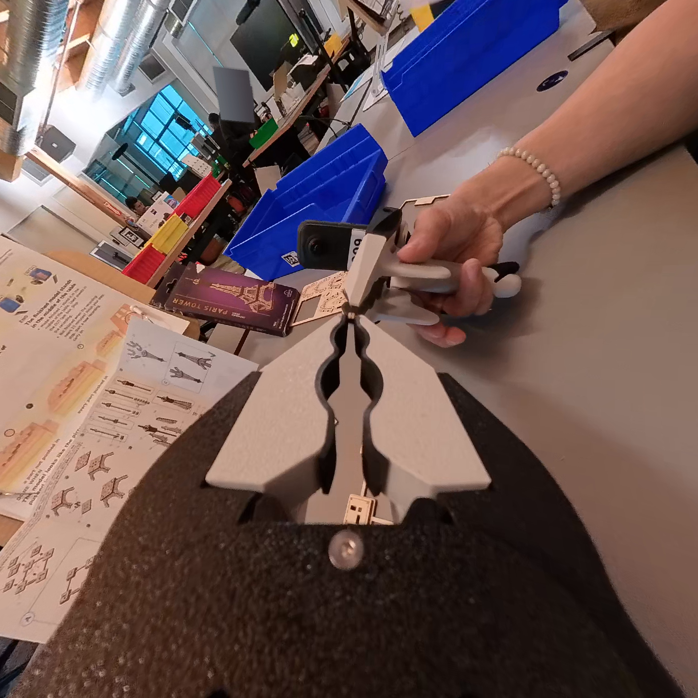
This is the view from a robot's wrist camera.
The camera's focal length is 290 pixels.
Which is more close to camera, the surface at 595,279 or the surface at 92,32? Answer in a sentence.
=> That's the surface at 595,279.
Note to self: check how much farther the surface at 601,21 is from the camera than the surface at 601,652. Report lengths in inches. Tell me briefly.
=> Estimated 14.8 in.
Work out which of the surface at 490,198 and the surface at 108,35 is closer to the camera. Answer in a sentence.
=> The surface at 490,198 is closer to the camera.
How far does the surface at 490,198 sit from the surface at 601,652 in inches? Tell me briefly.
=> ~11.2 in
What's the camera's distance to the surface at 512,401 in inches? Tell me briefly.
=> 8.4 in, roughly.
